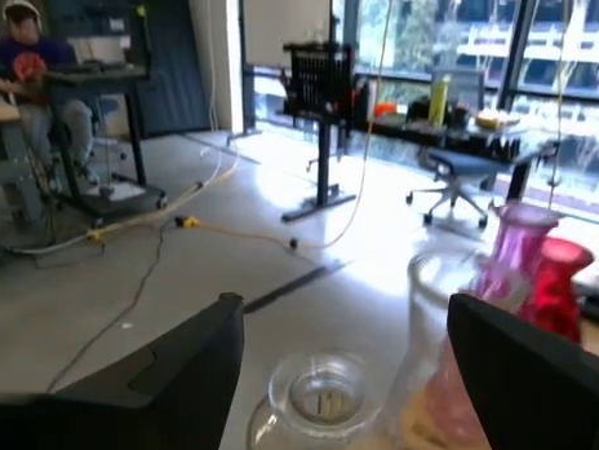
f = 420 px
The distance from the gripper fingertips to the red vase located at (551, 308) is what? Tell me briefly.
Looks like 24.3 centimetres.
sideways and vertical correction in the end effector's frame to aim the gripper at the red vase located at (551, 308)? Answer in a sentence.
The gripper should go 16.0 centimetres to the right and 9.0 centimetres down.
